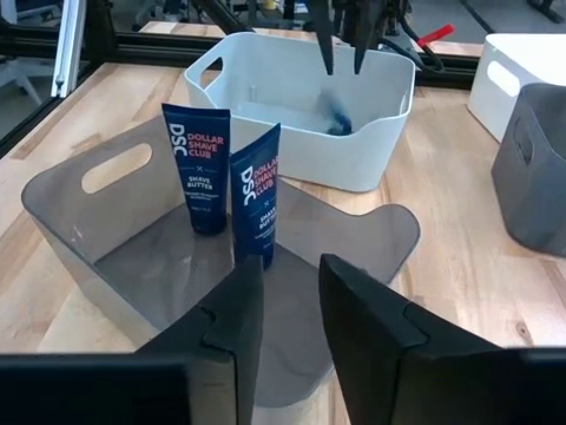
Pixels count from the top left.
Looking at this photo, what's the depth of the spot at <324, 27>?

Depth: 31.0 cm.

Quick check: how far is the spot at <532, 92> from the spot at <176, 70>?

About 42.1 cm apart.

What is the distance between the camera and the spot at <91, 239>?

I'd estimate 26.1 cm.

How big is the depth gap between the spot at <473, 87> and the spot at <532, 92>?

That's about 11.9 cm.

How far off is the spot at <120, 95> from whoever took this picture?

Around 46.5 cm.

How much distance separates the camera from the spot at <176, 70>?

Roughly 52.7 cm.

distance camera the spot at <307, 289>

The spot at <307, 289> sits about 26.9 cm away.

